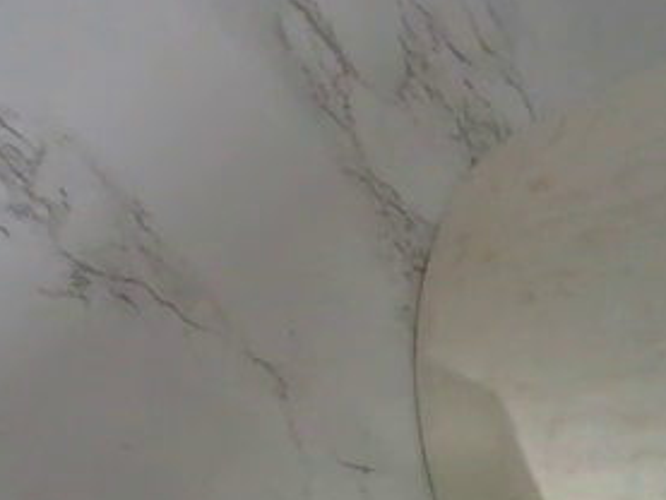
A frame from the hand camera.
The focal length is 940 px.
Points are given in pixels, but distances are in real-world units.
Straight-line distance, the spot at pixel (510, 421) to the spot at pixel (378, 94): 12.0 centimetres.
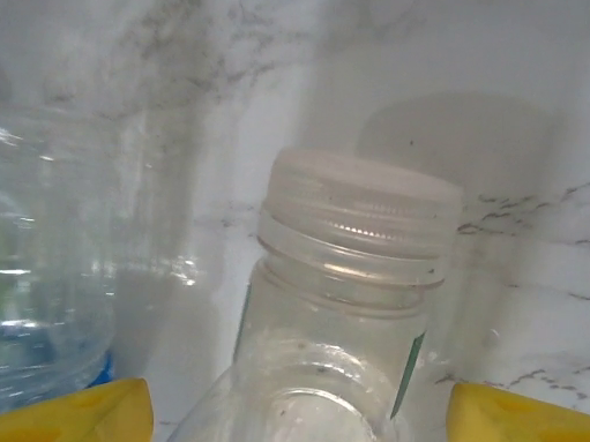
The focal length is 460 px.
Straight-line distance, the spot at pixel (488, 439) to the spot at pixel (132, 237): 11.5 centimetres.
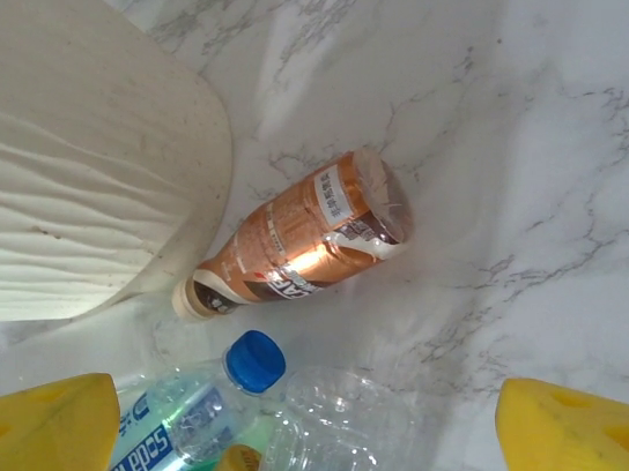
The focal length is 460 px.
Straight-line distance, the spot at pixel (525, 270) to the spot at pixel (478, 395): 6.6 centimetres.
